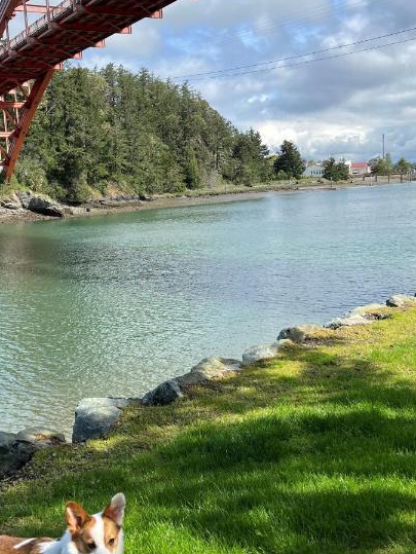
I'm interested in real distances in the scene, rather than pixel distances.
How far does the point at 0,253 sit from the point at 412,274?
21.7m

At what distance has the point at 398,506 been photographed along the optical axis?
3.76 meters

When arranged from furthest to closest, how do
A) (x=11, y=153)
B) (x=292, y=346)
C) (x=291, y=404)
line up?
(x=11, y=153)
(x=292, y=346)
(x=291, y=404)

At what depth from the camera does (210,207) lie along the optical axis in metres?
70.3

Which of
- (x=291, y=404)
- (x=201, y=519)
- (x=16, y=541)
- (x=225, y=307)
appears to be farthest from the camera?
(x=225, y=307)

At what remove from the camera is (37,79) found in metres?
41.7

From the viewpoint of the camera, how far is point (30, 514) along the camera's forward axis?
443 centimetres

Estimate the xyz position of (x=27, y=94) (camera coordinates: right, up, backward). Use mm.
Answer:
(-14564, 14699, -47437)

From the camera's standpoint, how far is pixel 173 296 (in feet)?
58.3

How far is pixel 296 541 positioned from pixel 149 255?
2529cm

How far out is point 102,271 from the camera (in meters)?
23.7

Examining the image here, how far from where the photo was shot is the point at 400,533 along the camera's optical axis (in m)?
3.46

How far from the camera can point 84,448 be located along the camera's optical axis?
6.06 meters

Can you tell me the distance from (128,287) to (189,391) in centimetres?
1266

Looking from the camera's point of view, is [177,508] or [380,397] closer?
[177,508]

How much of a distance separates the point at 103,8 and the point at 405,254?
55.9ft

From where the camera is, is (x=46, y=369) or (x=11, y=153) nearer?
(x=46, y=369)

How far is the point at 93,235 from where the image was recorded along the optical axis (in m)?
40.1

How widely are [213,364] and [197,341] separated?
158 inches

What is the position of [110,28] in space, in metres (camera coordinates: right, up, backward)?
(-4.94, 12.56, -29.90)

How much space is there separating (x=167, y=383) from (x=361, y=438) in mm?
3132

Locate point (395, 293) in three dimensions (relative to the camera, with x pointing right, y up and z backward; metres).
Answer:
(5.28, -0.47, -16.86)

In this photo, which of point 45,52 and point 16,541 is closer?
point 16,541
